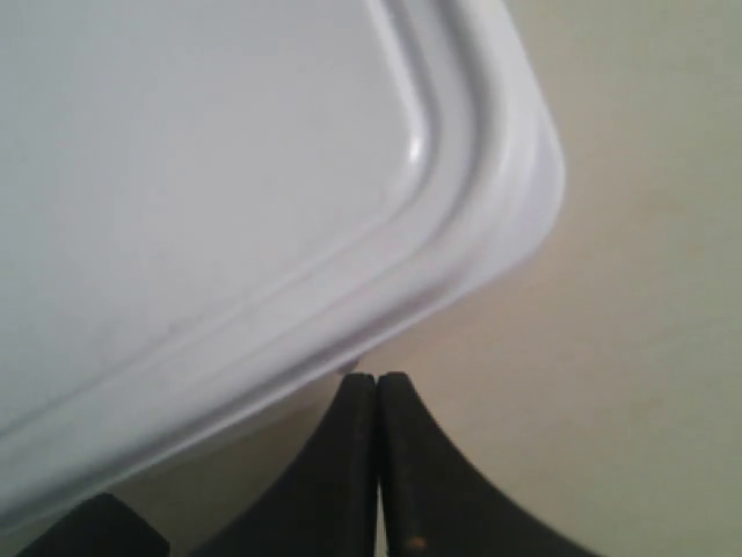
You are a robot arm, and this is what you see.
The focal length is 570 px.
> What translation, sideways and vertical only, points the jaws at the white container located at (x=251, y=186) in mm?
Left by 33 millimetres, then up by 37 millimetres.
> I need the approach-axis distance from the fingertips to the white container. Measure in mm.
53 millimetres.
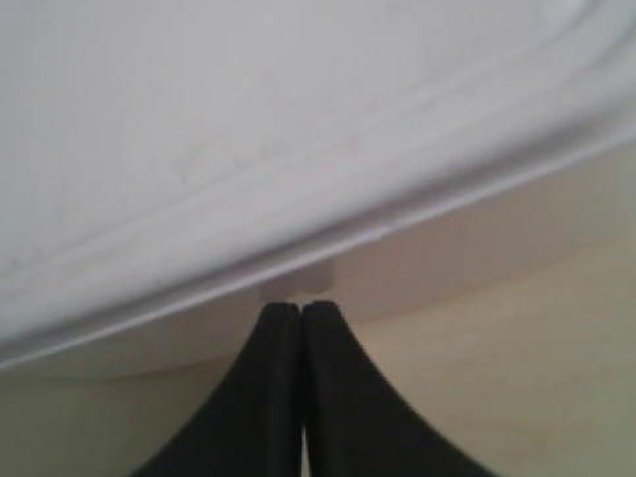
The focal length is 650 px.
> What translation, sideways and vertical only, points the jaws at the white container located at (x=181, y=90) in mm?
Left by 21 millimetres, then up by 46 millimetres.
> I need the approach-axis distance from the fingertips to the white container. Measure in mm.
14 millimetres.
